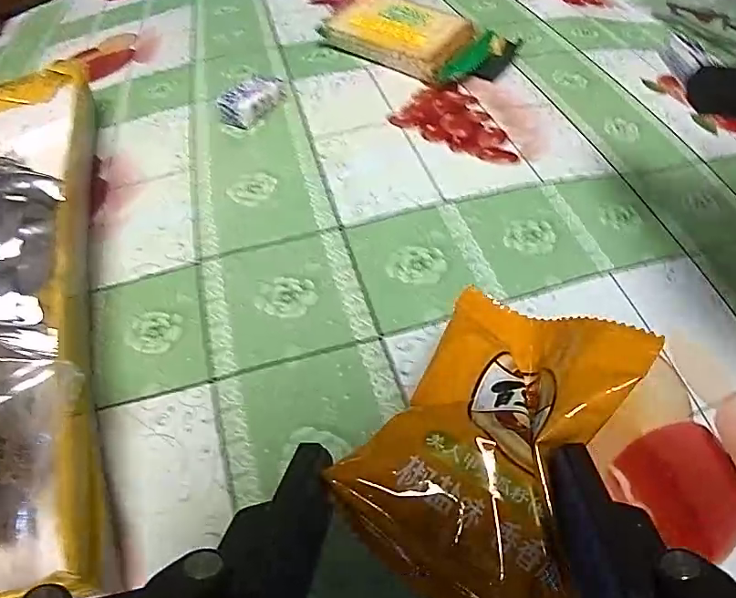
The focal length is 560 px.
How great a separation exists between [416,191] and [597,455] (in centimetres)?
13.7

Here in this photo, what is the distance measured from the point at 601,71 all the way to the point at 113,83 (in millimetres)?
328

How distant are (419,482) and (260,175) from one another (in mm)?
187

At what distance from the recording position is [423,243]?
0.223 meters

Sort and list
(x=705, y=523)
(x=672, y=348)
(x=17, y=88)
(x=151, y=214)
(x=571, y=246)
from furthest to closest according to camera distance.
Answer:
(x=17, y=88)
(x=151, y=214)
(x=571, y=246)
(x=672, y=348)
(x=705, y=523)

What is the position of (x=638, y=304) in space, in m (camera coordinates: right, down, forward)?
(0.104, 0.002, 0.199)

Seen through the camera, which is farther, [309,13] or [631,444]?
[309,13]

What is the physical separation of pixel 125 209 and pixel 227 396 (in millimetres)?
121

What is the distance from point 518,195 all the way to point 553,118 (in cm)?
7.8

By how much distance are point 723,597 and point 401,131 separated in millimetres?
253

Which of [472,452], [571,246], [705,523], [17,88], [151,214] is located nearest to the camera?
[472,452]

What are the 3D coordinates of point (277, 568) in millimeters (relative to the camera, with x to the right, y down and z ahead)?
(-15, 42, 81)

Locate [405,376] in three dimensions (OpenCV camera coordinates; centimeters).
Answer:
(1.2, 2.5, 18.4)

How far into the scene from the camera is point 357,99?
297 mm

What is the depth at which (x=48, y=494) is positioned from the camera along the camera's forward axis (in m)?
0.134

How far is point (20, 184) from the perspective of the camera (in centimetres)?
19.7

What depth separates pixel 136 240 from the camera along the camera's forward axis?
23.2cm

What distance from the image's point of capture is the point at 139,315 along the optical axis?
20.5cm

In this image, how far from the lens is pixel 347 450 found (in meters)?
0.167

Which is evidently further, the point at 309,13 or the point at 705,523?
the point at 309,13

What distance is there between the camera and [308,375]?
186 millimetres

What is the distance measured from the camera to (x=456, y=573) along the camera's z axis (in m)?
0.100

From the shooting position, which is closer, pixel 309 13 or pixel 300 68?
pixel 300 68
